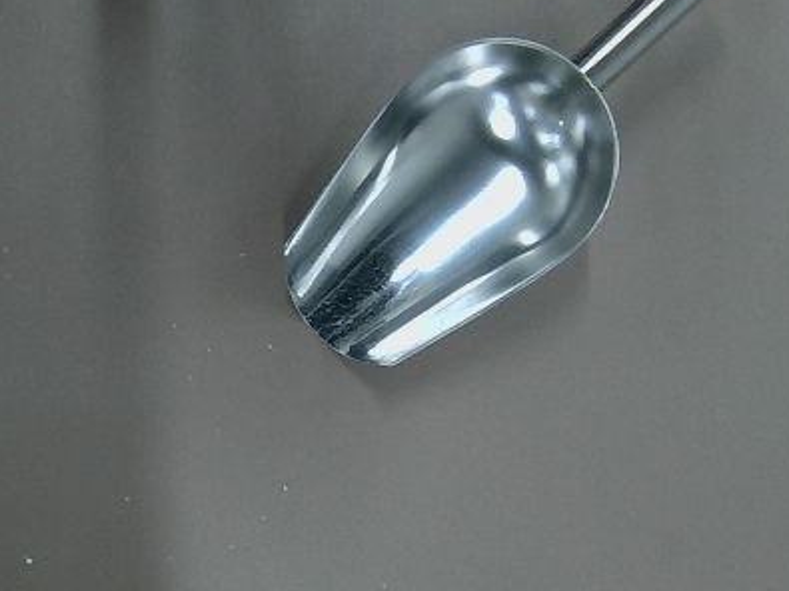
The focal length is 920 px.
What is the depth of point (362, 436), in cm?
40.7
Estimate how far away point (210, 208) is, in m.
0.410
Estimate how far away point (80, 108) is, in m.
0.412
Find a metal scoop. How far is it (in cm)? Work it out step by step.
Location: (478, 182)
Endpoints: (469, 46), (612, 188)
Span in the image = √((612 − 469)² + (188 − 46)²) = 202 px
Real span ≈ 8.1 cm
Depth = focal length × real span / span in the image = 920 × 8.1 / 202 = 36.9 cm
